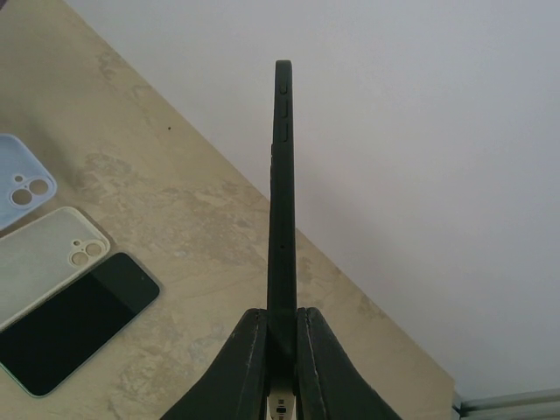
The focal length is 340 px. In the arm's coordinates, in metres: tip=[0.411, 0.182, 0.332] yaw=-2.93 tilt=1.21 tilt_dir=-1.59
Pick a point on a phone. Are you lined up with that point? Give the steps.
Phone: at (55, 339)
Spot straight below the gripper: below the picture
Gap right in the picture: about -0.063 m
Gap up in the picture: about 0.072 m
Picture right, in the arm's axes = (cos(yaw), sin(yaw)) = (cos(-2.93), sin(-2.93)) = (-0.978, -0.210)
Picture up, in the arm's axes = (-sin(yaw), cos(yaw)) = (0.210, -0.978)
Move = gap right * picture right + gap up * picture up = -0.063 * (-0.978, -0.210) + 0.072 * (0.210, -0.978) = (0.077, -0.057) m
Target = tip + move = (0.411, 0.182) + (0.077, -0.057) = (0.488, 0.125) m
Length of the move = sqrt(0.077^2 + (-0.057)^2) = 0.096 m
Lined up (within 0.02 m)? 0.096 >= 0.02, so no
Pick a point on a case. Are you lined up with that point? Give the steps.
Case: at (47, 253)
Spot straight below the gripper: below the picture
Gap right in the picture: about -0.102 m
Gap up in the picture: about 0.153 m
Picture right, in the arm's axes = (cos(yaw), sin(yaw)) = (cos(-2.93), sin(-2.93)) = (-0.978, -0.210)
Picture up, in the arm's axes = (-sin(yaw), cos(yaw)) = (0.210, -0.978)
Move = gap right * picture right + gap up * picture up = -0.102 * (-0.978, -0.210) + 0.153 * (0.210, -0.978) = (0.132, -0.128) m
Target = tip + move = (0.411, 0.182) + (0.132, -0.128) = (0.543, 0.054) m
Length of the move = sqrt(0.132^2 + (-0.128)^2) = 0.184 m
Lined up (within 0.02 m)? 0.184 >= 0.02, so no
